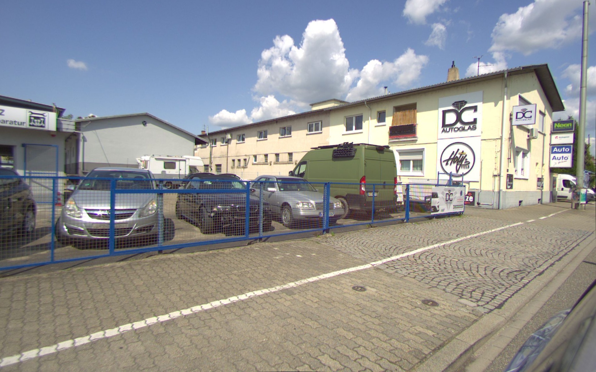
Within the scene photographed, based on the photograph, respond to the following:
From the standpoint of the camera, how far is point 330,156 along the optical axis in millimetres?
11343

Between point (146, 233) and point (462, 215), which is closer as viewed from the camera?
point (146, 233)

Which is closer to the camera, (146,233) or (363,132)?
(146,233)

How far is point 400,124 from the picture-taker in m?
21.2

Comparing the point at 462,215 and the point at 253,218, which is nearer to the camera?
the point at 253,218

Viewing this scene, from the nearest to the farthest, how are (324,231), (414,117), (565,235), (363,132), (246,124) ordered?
(324,231), (565,235), (414,117), (363,132), (246,124)

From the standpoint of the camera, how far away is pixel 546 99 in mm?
21639

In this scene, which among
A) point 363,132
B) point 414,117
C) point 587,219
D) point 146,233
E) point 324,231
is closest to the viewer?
point 146,233

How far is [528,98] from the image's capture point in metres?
18.9

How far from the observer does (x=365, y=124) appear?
23786 millimetres

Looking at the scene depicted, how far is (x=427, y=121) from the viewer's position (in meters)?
20.1

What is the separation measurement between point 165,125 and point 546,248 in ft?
109

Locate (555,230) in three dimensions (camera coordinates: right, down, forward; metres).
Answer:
(8.17, 1.46, 9.64)

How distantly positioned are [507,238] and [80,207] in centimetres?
947

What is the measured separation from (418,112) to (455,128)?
2661 millimetres

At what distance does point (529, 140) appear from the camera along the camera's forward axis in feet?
62.4

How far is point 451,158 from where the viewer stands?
61.6 ft

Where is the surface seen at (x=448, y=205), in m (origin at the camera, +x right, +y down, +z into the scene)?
(6.06, 0.85, 12.10)

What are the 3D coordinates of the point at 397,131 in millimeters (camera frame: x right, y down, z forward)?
(7238, -3414, 21468)

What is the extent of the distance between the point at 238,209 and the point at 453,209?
947cm

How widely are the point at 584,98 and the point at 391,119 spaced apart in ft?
36.4

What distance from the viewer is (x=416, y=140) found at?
20.6 m

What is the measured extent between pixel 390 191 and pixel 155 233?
7942 mm
